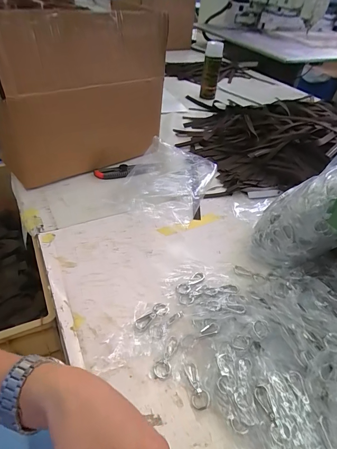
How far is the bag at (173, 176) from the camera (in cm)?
68.4
